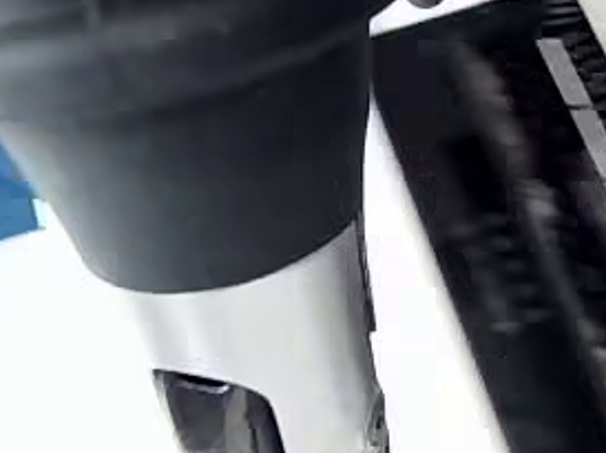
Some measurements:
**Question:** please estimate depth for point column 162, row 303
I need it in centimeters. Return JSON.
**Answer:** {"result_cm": 7.1}

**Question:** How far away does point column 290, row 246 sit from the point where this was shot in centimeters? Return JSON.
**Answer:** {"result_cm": 7.1}

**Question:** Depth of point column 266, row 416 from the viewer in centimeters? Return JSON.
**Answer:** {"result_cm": 7.3}

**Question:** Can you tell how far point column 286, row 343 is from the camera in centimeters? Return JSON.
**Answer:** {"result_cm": 7.2}

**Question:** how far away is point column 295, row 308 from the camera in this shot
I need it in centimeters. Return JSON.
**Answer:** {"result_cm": 7.2}

